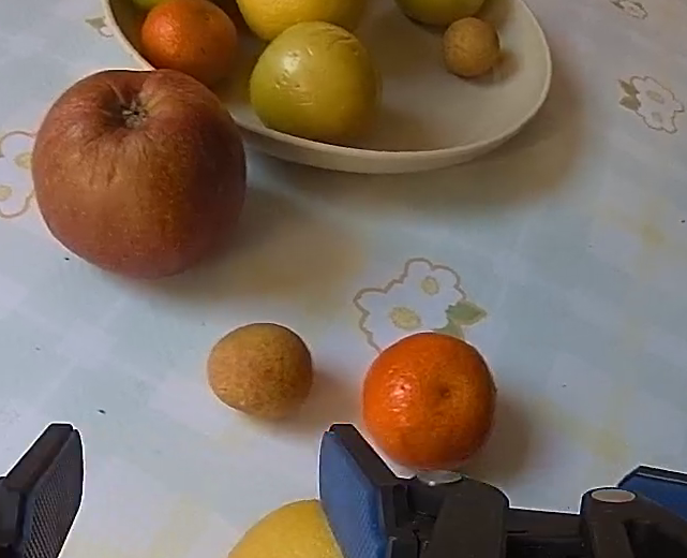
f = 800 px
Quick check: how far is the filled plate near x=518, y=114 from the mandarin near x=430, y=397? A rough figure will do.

15 cm or so.

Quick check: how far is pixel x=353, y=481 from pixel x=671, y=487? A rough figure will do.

14 cm or so.

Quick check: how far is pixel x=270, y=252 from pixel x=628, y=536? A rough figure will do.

19 cm or so.

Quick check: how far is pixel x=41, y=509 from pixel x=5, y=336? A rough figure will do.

14 cm or so.

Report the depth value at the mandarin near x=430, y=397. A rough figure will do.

21 cm from the camera.

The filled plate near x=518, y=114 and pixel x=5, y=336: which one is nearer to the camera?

It's pixel x=5, y=336.

